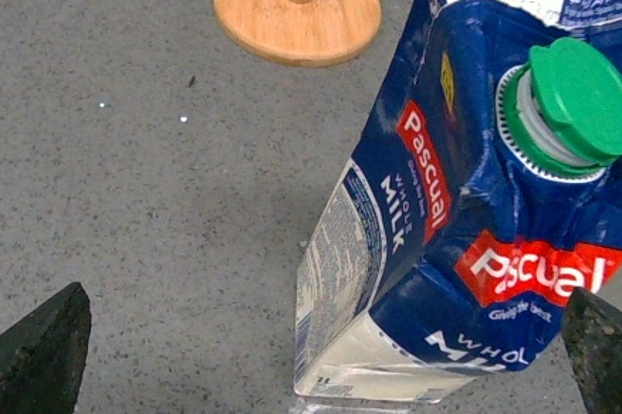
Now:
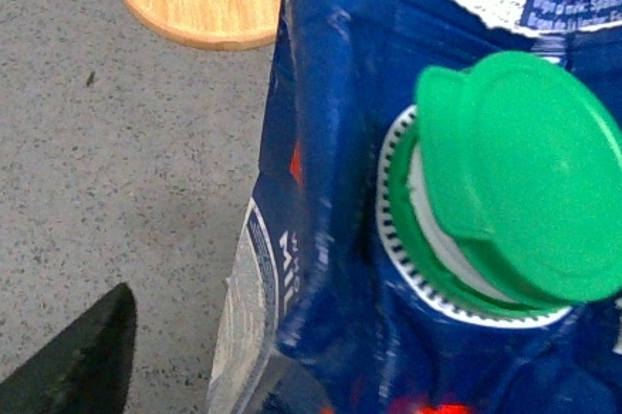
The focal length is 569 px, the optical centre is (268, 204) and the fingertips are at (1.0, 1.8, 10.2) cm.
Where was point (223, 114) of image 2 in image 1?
[299, 116]
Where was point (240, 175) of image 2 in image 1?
[312, 164]
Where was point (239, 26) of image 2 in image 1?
[314, 47]
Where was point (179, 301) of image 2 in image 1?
[262, 256]
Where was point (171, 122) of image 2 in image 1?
[256, 119]
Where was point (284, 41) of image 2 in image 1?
[407, 44]
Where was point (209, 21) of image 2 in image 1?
[290, 42]
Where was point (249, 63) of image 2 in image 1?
[320, 77]
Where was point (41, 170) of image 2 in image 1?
[153, 148]
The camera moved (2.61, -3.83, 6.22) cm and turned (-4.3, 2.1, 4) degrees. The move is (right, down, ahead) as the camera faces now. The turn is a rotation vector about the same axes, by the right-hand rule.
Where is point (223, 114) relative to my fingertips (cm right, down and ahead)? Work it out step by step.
Same point in image 1: (299, 116)
Lens distortion: small
Without the rotation = (299, 116) rotated by (4.3, -2.1, -4) degrees = (271, 71)
Disparity in x = 271 - 223 = 48 px
Pixels from centre = 271 - 268 = 3 px
Depth = (focal length * move right - pixels from centre * move ahead) / disparity = (569 * 2.61 - 3 * 6.22) / 48 = (1485.09 - 18.66) / 48 = 1466.43 / 48 = 30.6 cm
Right of the camera = (x - centre x) * depth / focal length = (223 - 268) * 30.6 / 569 = -2.4 cm
Down from the camera = (y - centre y) * depth / focal length = (114 - 204) * 30.6 / 569 = -4.8 cm
From the fingertips = (right, down, depth) - fingertips = (-2.4, -4.8, 30.6) - (1.0, 1.8, 10.2) = (-3.4, -6.6, 20.4) cm
Is that point where the fingertips would close? no
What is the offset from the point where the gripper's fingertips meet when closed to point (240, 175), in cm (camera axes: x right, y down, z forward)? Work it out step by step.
Same point in image 1: (312, 164)
Lens distortion: small
Without the rotation = (312, 164) rotated by (4.3, -2.1, -4) degrees = (287, 119)
Disparity in y = 119 - 175 = -56 px
Pixels from centre = 119 - 204 = -85 px
Depth = (focal length * move down - pixels from centre * move ahead) / disparity = (569 * (-3.83) - (-85) * 6.22) / (-56) = (-2179.27 - (-528.7)) / (-56) = -1650.57 / (-56) = 29.5 cm
Right of the camera = (x - centre x) * depth / focal length = (240 - 268) * 29.5 / 569 = -1.5 cm
Down from the camera = (y - centre y) * depth / focal length = (175 - 204) * 29.5 / 569 = -1.5 cm
From the fingertips = (right, down, depth) - fingertips = (-1.5, -1.5, 29.5) - (1.0, 1.8, 10.2) = (-2.5, -3.3, 19.3) cm
Is that point where the fingertips would close? no
